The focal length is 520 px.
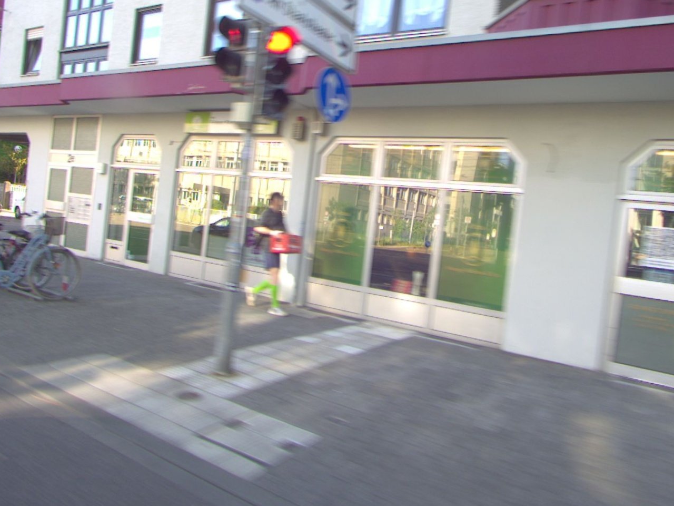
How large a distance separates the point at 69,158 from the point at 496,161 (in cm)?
1069

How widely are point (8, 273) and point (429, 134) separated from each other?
6048 mm

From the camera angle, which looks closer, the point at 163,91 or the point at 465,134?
the point at 465,134

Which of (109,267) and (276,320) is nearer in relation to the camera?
(276,320)

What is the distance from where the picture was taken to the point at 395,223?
343 inches

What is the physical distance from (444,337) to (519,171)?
257 cm

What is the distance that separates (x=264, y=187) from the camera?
15650 mm

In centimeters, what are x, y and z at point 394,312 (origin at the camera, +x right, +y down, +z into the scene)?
(92, 92, 830)

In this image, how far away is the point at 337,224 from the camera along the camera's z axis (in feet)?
29.3

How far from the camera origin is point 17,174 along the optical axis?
4108 centimetres

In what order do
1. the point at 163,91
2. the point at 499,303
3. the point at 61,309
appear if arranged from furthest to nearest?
the point at 163,91, the point at 499,303, the point at 61,309

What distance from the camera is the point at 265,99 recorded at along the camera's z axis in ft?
15.4

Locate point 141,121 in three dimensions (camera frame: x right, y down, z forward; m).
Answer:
(-4.38, -2.84, 11.73)

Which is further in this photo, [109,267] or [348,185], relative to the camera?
[109,267]

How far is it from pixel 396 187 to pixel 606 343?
3809 mm

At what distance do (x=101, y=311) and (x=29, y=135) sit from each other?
31.9 ft

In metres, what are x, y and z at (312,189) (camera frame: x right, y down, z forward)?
(-0.42, -1.08, 9.14)

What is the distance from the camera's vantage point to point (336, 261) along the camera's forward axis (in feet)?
29.3

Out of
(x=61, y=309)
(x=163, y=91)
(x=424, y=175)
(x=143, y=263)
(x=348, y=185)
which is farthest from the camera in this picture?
(x=143, y=263)

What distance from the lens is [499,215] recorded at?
7483mm

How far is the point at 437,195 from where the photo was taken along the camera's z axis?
8.34 metres

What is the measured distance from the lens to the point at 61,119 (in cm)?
1351

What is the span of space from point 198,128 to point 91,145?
3.90 m
